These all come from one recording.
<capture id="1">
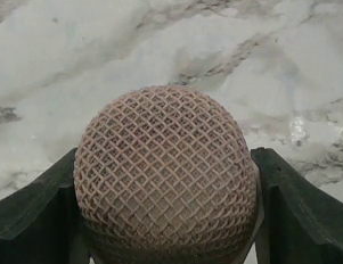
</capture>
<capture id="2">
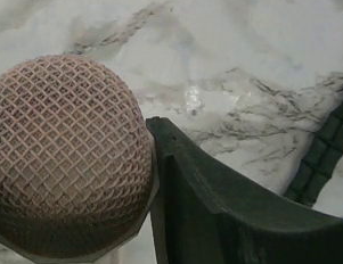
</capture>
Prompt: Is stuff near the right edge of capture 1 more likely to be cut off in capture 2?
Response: no

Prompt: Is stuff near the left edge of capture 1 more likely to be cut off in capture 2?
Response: yes

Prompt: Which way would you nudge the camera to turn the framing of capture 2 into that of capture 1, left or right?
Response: left

